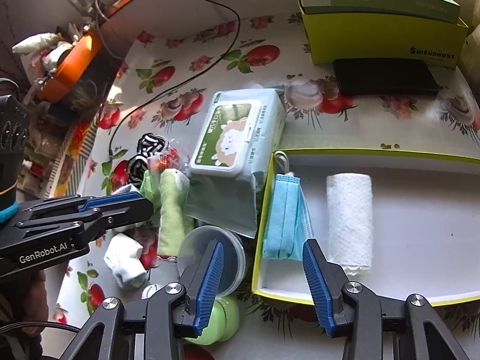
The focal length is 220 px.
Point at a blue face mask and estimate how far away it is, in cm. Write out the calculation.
Location: (283, 214)
Edges: (284, 259), (297, 177)
Size in pixels = √((297 - 284)² + (259 - 177)²) = 83 px
True size ≈ 8.3 cm
Distance = focal length × true size / size in pixels = 220 × 8.3 / 83 = 22.0 cm
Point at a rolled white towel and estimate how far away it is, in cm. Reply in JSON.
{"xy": [350, 217], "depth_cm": 19.8}
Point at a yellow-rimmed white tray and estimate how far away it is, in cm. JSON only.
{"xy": [441, 225], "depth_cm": 18.2}
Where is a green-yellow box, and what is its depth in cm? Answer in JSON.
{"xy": [380, 20], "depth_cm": 20.5}
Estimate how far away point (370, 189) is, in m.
0.209
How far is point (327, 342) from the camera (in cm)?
18.6
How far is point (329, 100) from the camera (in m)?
0.281
